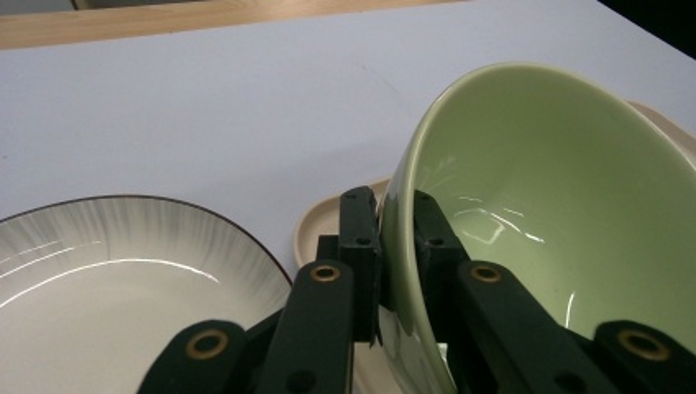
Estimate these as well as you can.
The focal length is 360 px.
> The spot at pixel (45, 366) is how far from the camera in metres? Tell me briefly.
It's about 0.149 m away.
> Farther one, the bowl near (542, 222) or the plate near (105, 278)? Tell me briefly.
the plate
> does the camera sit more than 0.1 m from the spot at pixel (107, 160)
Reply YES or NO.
YES.
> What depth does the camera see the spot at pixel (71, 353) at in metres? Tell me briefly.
About 0.153 m.
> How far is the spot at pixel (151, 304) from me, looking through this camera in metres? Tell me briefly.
About 0.170 m.
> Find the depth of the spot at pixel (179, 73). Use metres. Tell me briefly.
About 0.283 m.
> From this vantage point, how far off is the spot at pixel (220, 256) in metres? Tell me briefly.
It's roughly 0.177 m from the lens.
